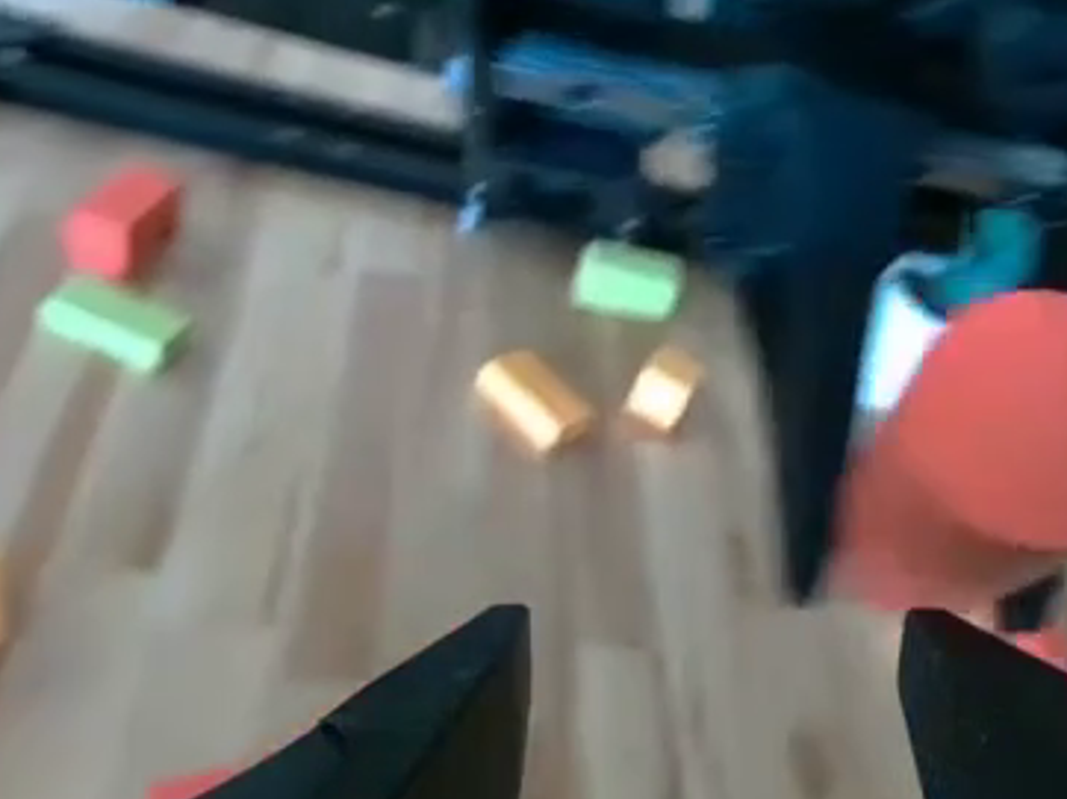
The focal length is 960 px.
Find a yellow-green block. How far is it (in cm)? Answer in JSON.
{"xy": [92, 313], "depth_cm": 46.5}
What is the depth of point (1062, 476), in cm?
10.0
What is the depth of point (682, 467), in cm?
55.7
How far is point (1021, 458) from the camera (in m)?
0.10
